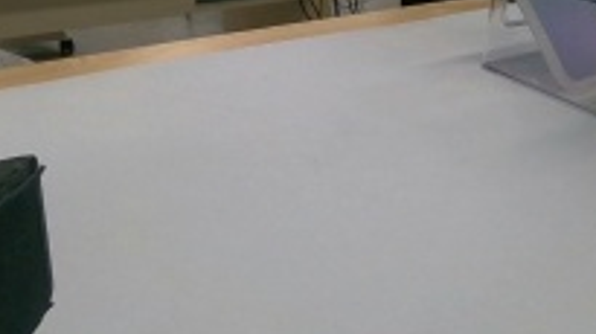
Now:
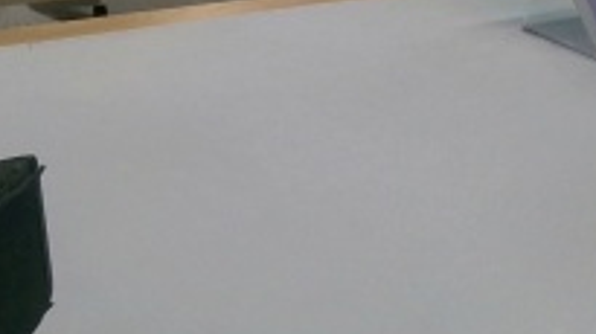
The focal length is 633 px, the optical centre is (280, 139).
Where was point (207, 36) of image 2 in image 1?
[142, 84]
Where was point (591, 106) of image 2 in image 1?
[555, 152]
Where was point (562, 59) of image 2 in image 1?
[524, 99]
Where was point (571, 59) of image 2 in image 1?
[533, 98]
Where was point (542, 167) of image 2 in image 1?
[501, 230]
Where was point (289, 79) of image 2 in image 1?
[225, 133]
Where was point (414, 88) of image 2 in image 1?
[363, 139]
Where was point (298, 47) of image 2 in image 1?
[239, 95]
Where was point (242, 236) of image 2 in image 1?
out of view
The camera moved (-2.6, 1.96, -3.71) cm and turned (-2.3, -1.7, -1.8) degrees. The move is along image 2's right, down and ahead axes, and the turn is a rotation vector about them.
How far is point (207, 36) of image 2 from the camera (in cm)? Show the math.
Match in image 1: (142, 84)
Lens distortion: small
Without the rotation = (142, 84) rotated by (2.3, 1.7, 1.8) degrees = (163, 55)
Disparity in x = 163 − 207 = -44 px
Pixels from centre = 163 − 280 = -117 px
Depth = (focal length × move right − pixels from centre × move ahead) ÷ disparity = (633 × (-2.6) − (-117) × (-3.71)) ÷ (-44) = (-1645.8 − 434.07) ÷ (-44) = -2079.87 ÷ (-44) = 47.3 cm
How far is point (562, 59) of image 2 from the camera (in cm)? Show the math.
Match in image 1: (524, 99)
Lens distortion: small
Without the rotation = (524, 99) rotated by (2.3, 1.7, 1.8) degrees = (548, 81)
Disparity in y = 81 − 59 = 22 px
Pixels from centre = 81 − 139 = -58 px
Depth = (focal length × move down − pixels from centre × move ahead) ÷ disparity = (633 × 1.96 − (-58) × (-3.71)) ÷ 22 = (1240.68 − 215.18) ÷ 22 = 1025.5 ÷ 22 = 46.6 cm
